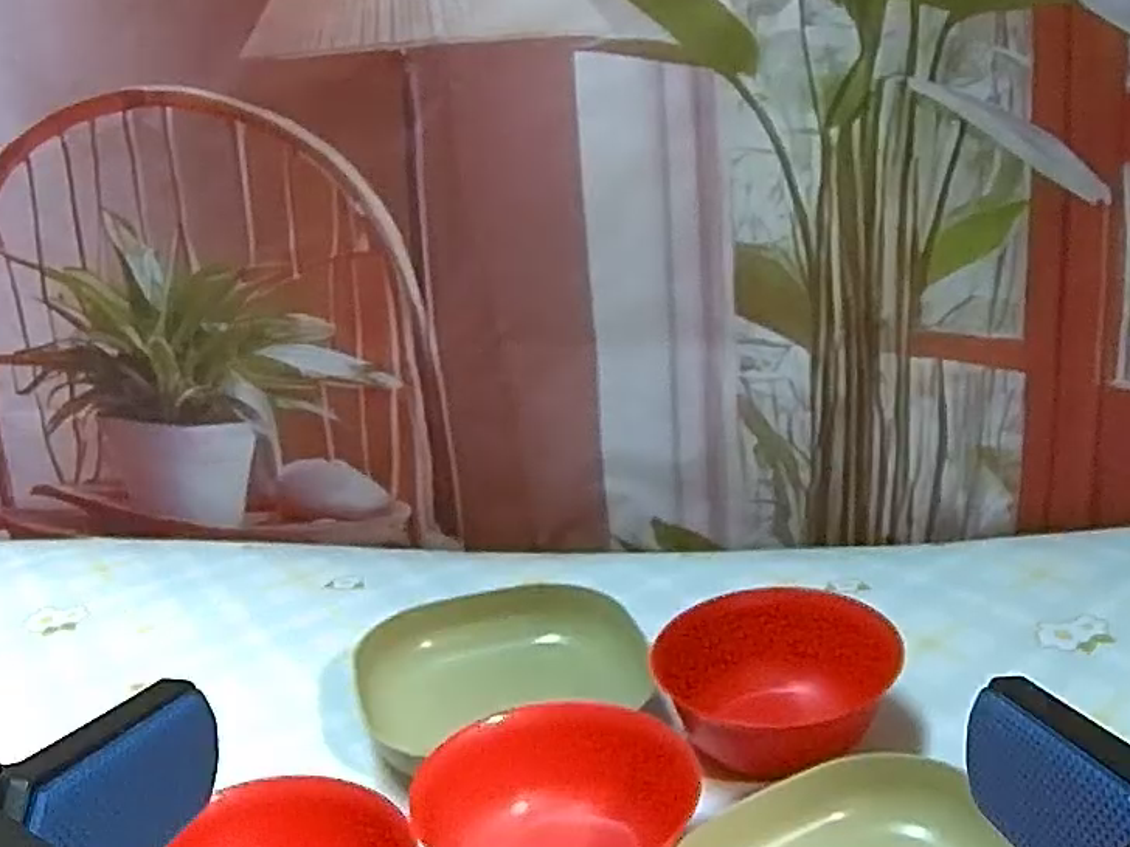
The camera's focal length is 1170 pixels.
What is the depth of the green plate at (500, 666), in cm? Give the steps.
Physical size ≈ 15.5 cm
Edges: (358, 713), (636, 622)
Apparent size = √((636 - 358)² + (713 - 622)²) = 293 px
Depth = focal length × physical size / apparent size = 1170 × 15.5 / 293 = 61.9 cm
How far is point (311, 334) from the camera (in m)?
0.82
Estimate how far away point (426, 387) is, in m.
0.82
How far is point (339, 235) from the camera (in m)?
0.79
